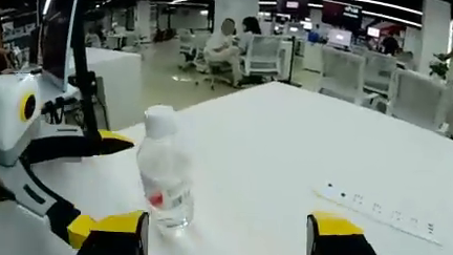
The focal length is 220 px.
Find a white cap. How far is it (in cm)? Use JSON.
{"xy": [159, 117], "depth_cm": 21.0}
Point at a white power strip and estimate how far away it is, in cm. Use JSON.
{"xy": [365, 208], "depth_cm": 30.5}
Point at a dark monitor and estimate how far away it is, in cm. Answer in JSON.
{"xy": [58, 22], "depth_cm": 37.5}
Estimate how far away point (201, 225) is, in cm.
29.1
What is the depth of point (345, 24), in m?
2.658
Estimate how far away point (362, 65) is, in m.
1.466
